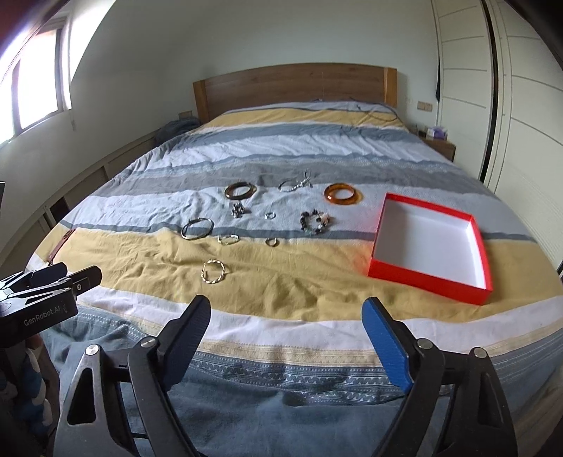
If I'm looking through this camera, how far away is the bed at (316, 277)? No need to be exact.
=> 30 cm
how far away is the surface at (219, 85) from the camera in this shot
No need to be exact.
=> 154 cm
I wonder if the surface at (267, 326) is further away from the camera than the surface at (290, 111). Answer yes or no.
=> no
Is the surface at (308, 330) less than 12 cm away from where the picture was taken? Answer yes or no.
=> no
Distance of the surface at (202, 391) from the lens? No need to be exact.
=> 18 cm
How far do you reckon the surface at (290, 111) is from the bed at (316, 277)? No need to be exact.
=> 142 cm
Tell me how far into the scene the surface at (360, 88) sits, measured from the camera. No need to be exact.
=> 143 cm
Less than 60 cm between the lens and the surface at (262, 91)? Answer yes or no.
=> no
